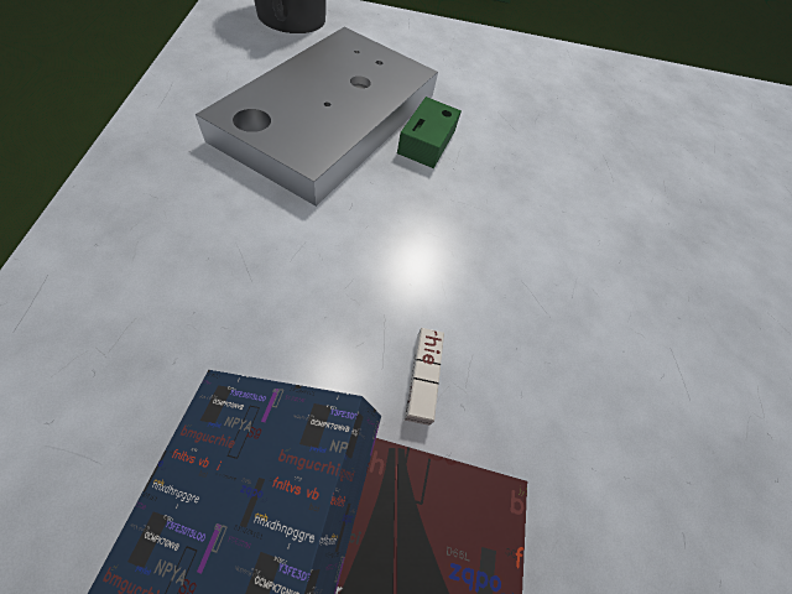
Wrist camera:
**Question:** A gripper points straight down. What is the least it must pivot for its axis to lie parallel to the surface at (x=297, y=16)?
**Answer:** ~3 degrees

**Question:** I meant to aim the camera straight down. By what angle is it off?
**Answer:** ~30 degrees

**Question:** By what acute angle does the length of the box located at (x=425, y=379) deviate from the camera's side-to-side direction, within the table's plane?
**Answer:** ~80 degrees

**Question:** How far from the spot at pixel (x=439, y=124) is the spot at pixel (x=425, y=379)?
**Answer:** ~237mm

